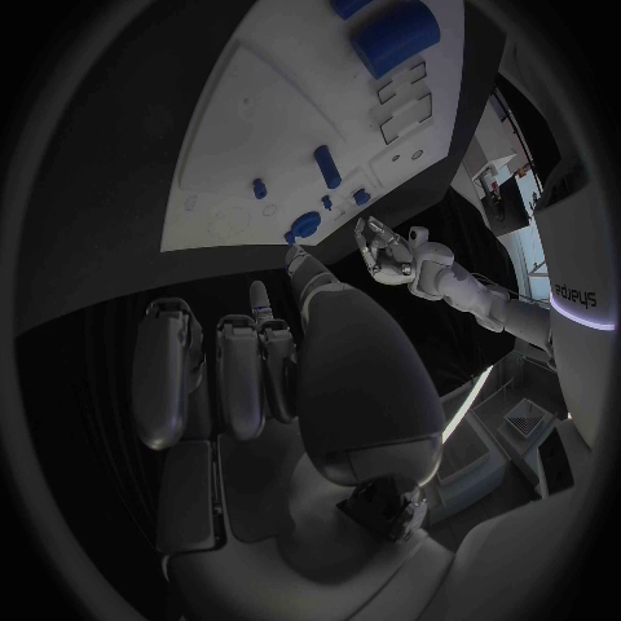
When point [286, 127] and point [335, 203] are compared by distance to the camera, the closer is point [286, 127].
Between point [190, 254] and point [459, 327], the greater distance from the camera belongs to point [459, 327].
Looking at point [216, 128] and point [435, 211], the camera sits closer to point [216, 128].
